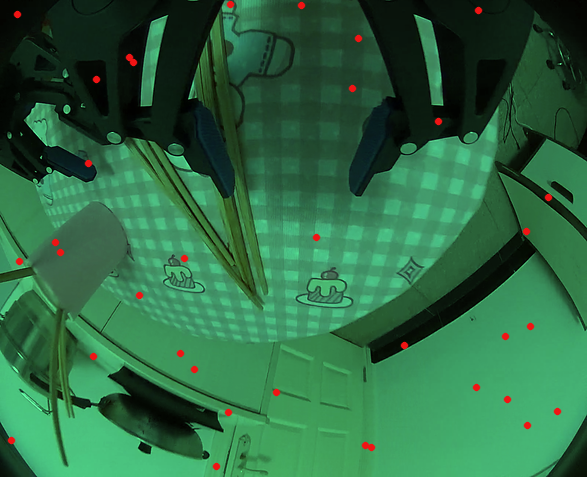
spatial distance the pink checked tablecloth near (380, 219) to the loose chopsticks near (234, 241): 11.4 cm
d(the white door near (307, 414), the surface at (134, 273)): 110.3 cm
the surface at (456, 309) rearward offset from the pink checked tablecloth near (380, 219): 94.1 cm
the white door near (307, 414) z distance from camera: 93.8 cm
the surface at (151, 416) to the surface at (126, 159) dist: 53.9 cm
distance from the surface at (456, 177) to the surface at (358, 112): 8.3 cm
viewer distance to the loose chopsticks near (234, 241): 17.9 cm
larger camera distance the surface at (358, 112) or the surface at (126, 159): the surface at (126, 159)
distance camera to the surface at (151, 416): 34.4 cm
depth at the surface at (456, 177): 12.3 cm
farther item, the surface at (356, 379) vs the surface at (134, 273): the surface at (356, 379)
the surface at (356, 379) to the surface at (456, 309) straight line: 78.3 cm
